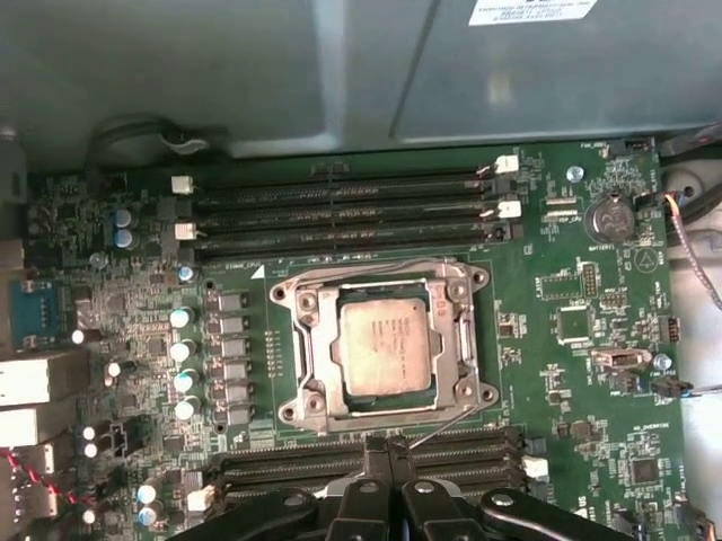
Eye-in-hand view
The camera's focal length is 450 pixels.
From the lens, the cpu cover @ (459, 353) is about 20.4 cm away.
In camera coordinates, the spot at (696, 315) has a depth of 23.0 cm.
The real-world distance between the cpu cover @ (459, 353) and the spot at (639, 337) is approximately 9.1 cm.
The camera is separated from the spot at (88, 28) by 11.0 cm.
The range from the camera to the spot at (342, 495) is 10.6 cm.
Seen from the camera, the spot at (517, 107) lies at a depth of 17.5 cm.
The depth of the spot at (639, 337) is 21.5 cm.
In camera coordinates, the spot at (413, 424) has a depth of 20.7 cm.
